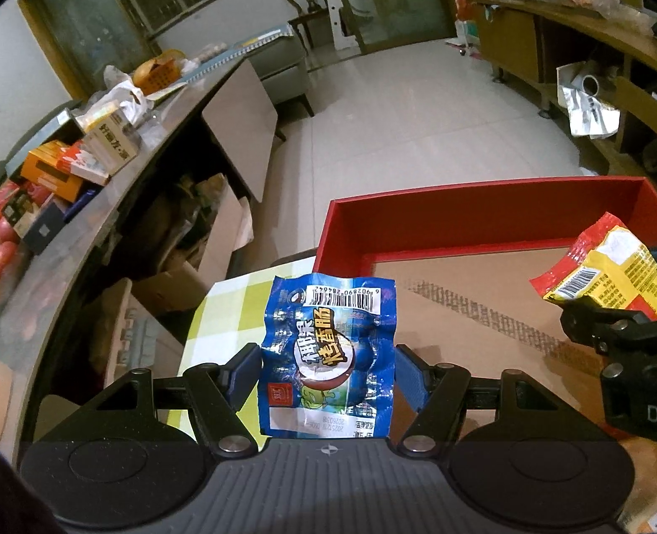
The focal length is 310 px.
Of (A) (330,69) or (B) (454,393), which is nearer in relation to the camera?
(B) (454,393)

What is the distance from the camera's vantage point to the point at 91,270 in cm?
25.1

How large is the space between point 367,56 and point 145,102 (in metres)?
1.602

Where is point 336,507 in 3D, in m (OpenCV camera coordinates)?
(0.001, 0.039, 0.040)

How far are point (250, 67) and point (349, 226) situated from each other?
0.954 meters

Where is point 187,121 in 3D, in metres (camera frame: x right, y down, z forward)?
(-0.253, -0.264, 0.477)

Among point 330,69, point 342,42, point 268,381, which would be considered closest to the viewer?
point 268,381

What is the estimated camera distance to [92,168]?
0.366 meters

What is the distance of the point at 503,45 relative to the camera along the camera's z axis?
0.747m

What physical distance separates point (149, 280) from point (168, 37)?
340.2cm

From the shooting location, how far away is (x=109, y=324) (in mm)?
328

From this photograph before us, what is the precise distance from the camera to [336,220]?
240 millimetres

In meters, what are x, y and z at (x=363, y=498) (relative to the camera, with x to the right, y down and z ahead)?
(0.006, 0.039, 0.042)

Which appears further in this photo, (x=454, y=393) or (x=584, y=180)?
(x=584, y=180)

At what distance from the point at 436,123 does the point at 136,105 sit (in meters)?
0.921

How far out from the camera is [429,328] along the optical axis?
223mm

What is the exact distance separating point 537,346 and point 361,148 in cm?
86.9

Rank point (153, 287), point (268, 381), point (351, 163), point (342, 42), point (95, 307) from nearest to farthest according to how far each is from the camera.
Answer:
point (268, 381)
point (95, 307)
point (153, 287)
point (351, 163)
point (342, 42)

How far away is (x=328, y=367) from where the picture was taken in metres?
0.142

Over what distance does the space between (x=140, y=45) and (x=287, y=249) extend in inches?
88.12

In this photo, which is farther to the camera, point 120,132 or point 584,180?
point 120,132

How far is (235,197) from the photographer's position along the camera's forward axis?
0.636 metres

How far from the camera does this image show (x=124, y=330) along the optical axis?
0.318m
